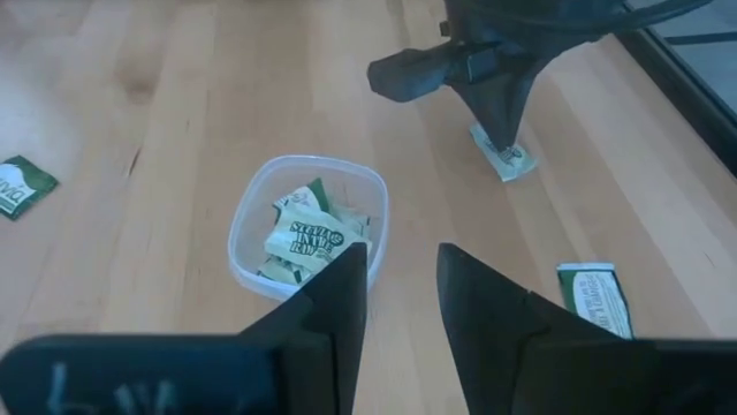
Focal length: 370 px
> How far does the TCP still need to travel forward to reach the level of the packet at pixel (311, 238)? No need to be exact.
10 centimetres or so.
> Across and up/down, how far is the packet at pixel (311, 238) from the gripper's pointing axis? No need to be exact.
It's 4 centimetres to the left and 4 centimetres down.
